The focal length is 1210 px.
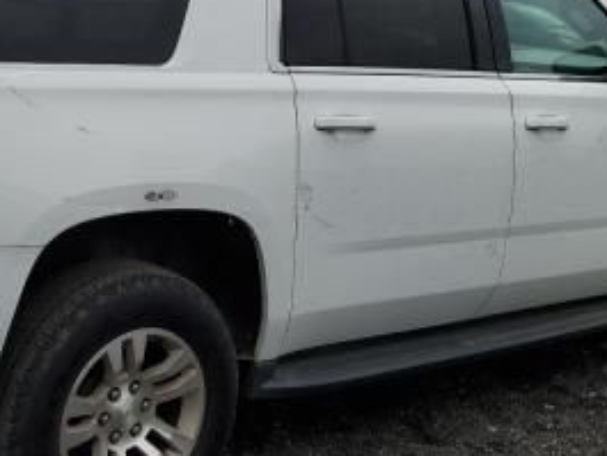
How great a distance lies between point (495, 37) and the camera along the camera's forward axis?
427cm

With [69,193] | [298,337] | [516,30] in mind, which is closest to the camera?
[69,193]

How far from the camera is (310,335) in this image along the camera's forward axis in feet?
12.2

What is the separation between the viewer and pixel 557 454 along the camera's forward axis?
433 centimetres

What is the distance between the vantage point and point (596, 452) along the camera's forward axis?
4.38m

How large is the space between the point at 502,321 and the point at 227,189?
156 cm

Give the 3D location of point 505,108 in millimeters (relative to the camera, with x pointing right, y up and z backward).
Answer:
(672, 403, -4173)

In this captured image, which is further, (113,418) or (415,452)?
(415,452)

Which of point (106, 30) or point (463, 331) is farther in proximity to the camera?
point (463, 331)

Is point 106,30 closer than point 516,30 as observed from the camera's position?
Yes

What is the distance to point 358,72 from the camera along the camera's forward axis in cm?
371

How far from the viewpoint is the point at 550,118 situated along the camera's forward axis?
434 centimetres

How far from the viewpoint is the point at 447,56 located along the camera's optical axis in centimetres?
408

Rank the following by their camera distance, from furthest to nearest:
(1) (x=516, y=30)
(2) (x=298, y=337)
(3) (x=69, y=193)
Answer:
(1) (x=516, y=30), (2) (x=298, y=337), (3) (x=69, y=193)

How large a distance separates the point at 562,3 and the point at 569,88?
0.38 m

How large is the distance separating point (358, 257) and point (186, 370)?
702mm

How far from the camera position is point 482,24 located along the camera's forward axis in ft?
13.9

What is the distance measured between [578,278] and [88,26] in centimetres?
233

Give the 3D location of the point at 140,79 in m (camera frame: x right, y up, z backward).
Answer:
(-0.43, 0.39, -3.15)

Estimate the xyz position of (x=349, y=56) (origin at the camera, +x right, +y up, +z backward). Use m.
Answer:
(0.14, 0.52, -3.71)

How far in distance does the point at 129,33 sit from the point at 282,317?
0.96 meters

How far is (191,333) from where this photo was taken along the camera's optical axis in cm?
327

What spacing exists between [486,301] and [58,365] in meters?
1.82
